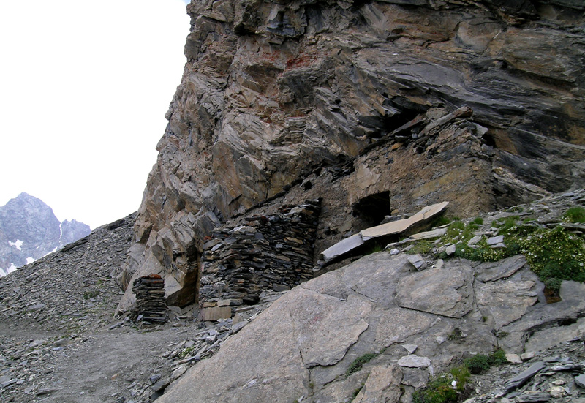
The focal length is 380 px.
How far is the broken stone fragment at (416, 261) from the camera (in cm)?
613.3
